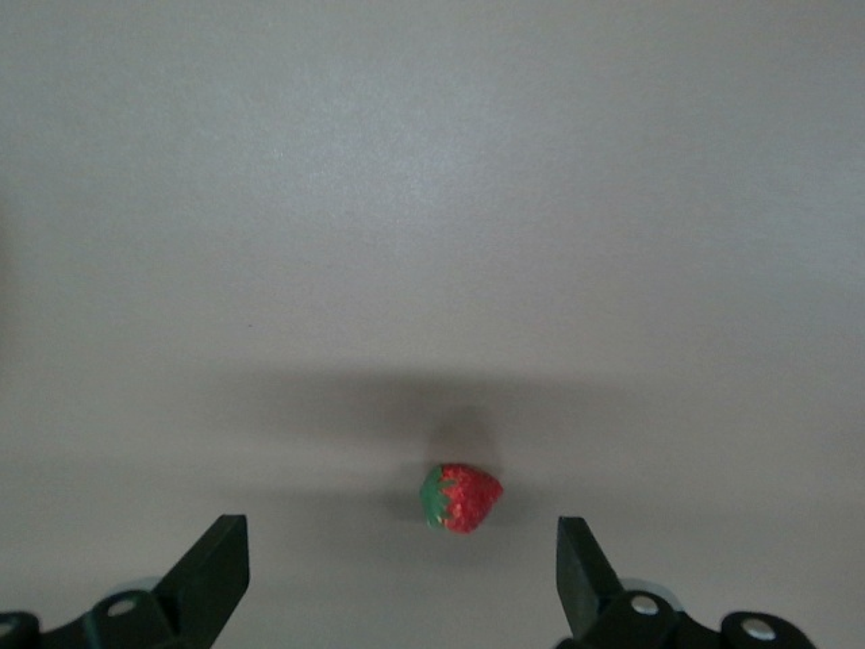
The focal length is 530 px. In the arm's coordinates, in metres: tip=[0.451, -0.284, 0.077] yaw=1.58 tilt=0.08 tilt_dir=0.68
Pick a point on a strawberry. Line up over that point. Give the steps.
Strawberry: pixel (457, 492)
Where the gripper would land: (406, 436)
Offset right in the picture ≈ 0.022 m
Offset up in the picture ≈ -0.018 m
Picture right, in the arm's axes = (cos(yaw), sin(yaw)) = (cos(1.58), sin(1.58)) = (-0.009, 1.000)
Picture up, in the arm's axes = (-sin(yaw), cos(yaw)) = (-1.000, -0.009)
Move = offset right * picture right + offset up * picture up = 0.022 * (-0.009, 1.000) + (-0.018) * (-1.000, -0.009) = (0.018, 0.022) m
Target = tip + move = (0.451, -0.284) + (0.018, 0.022) = (0.469, -0.262) m
Distance to move = sqrt(0.018^2 + 0.022^2) = 0.028 m
Lined up before moving (within 0.02 m)? 0.028 >= 0.02, so no
